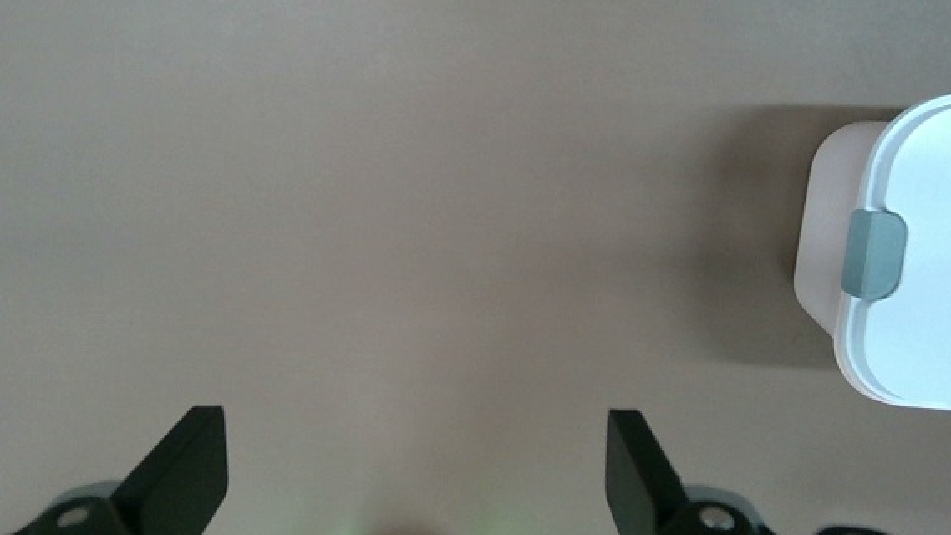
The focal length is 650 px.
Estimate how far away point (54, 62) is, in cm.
62.5
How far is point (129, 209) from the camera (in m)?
0.653
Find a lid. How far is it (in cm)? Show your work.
Pixel: (910, 338)
Edges: (910, 109), (910, 405)
Apparent span = 405 - 109 = 296 px
Actual span: about 22.6 cm
Distance from the camera = focal length * actual span / apparent span = 650 * 22.6 / 296 = 49.6 cm
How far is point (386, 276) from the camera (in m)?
0.657
